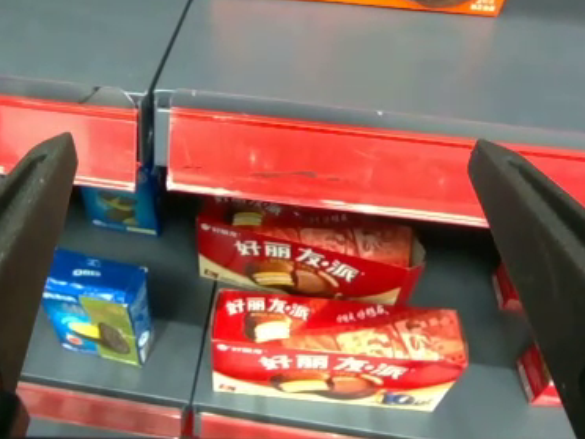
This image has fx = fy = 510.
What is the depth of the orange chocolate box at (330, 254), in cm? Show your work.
Physical span ≈ 22.3 cm
Endpoints: (199, 238), (422, 266)
Span in pixels = √((422 - 199)² + (266 - 238)²) = 225 px
Distance = focal length × physical span / span in pixels = 510 × 22.3 / 225 = 50.5 cm
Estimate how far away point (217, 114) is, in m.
0.21
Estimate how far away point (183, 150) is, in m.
0.22
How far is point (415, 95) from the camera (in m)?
0.22
